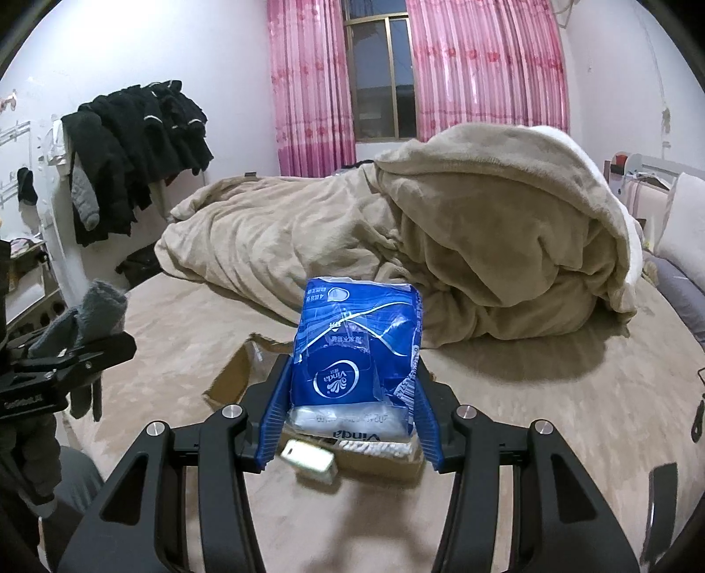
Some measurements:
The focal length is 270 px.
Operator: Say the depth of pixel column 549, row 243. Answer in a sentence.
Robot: From the viewpoint of this photo, pixel column 549, row 243 is 24.9 cm away.
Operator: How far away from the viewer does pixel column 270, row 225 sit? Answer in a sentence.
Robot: The depth at pixel column 270, row 225 is 56.1 cm.
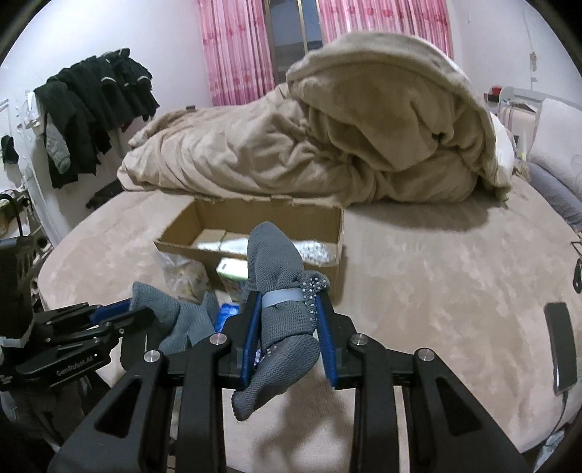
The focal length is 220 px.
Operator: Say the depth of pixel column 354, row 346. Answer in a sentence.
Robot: From the viewpoint of this photo, pixel column 354, row 346 is 7.4 cm away.
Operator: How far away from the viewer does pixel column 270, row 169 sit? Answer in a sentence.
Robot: The depth at pixel column 270, row 169 is 45.0 cm.
